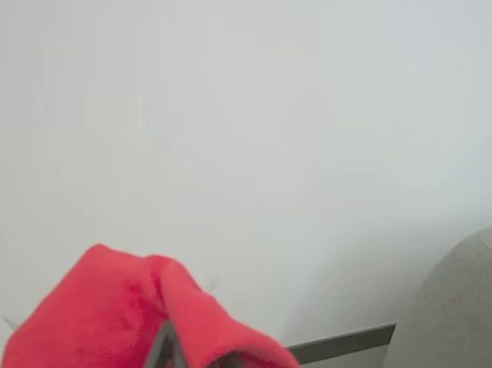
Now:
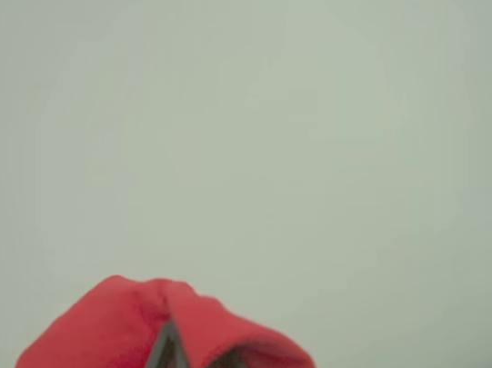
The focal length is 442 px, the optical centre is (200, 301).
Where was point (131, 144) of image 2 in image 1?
out of view
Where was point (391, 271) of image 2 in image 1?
[477, 28]
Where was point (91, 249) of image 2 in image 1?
out of view
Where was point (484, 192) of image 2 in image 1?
out of view
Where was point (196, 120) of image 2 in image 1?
out of view
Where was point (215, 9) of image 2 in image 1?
out of view
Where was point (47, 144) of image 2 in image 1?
out of view
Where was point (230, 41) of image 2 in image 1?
out of view
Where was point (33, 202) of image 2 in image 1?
out of view
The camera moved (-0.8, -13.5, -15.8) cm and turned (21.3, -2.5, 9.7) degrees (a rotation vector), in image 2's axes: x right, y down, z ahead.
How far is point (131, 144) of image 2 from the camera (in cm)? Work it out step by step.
In image 1: out of view, so can't triangulate
Estimated depth: about 58.5 cm
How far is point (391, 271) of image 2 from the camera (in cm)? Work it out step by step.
In image 1: (477, 28)
Lens distortion: too large to triangulate
Estimated depth: about 79.5 cm
